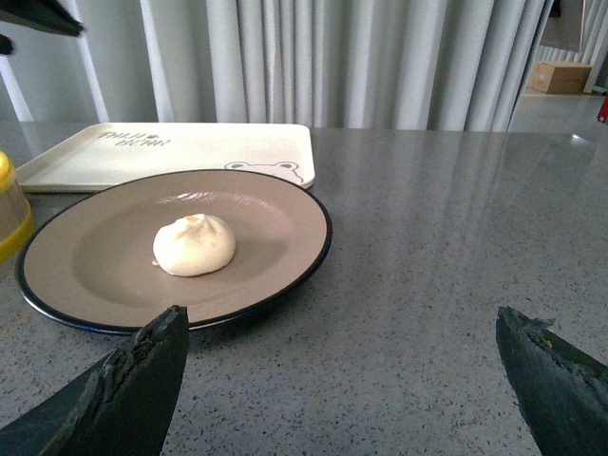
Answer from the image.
If I wanted my jaws lined up with the steamer basket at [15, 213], how far would I slide sideways?
Answer:
left 280mm
In which direction and by how much should the end effector translate sideways to align with the plate at [87, 273]?
Answer:
left 163mm
Would the gripper still be short of the steamer basket after advancing 500mm in the direction it points?
Answer:
no
